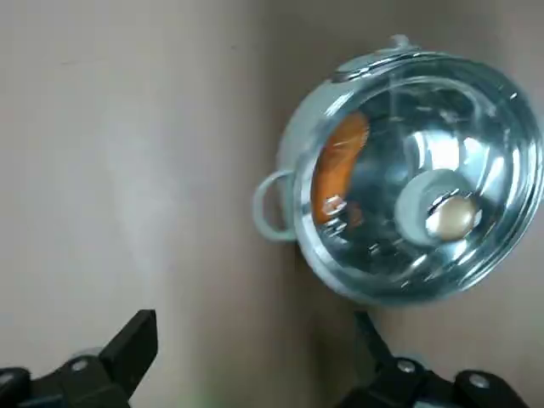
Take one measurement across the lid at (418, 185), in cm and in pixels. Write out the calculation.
Actual size ≈ 23.8 cm
Edge pixels: (418, 52), (418, 300)
Size in pixels = 300 - 52 = 248 px
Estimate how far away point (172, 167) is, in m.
0.413
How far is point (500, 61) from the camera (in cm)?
40.7
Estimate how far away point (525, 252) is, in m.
0.500
